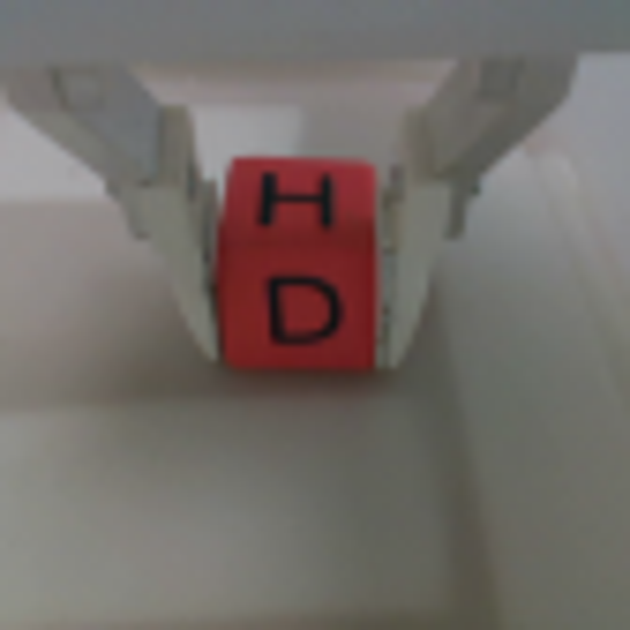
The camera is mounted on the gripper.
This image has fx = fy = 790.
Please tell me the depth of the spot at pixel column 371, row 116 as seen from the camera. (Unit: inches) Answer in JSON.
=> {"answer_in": 8.9}
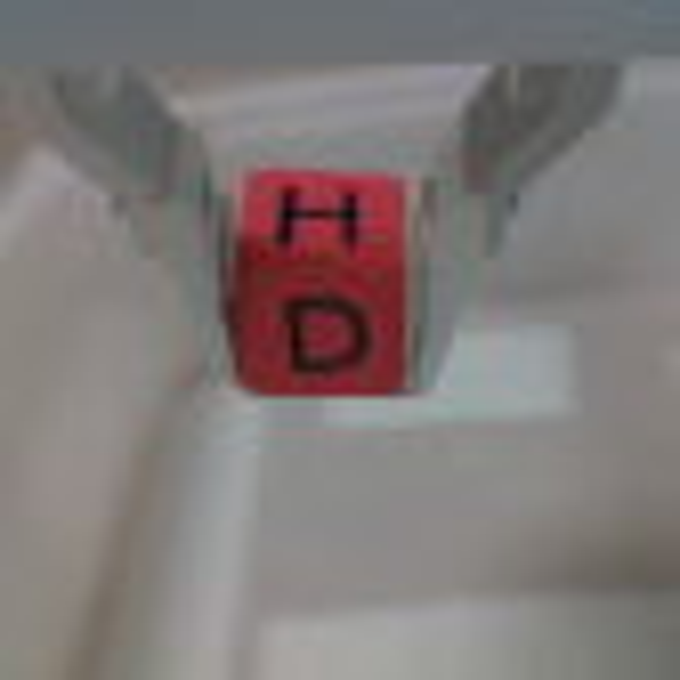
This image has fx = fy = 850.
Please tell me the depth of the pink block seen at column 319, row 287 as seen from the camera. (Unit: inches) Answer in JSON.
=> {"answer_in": 6.5}
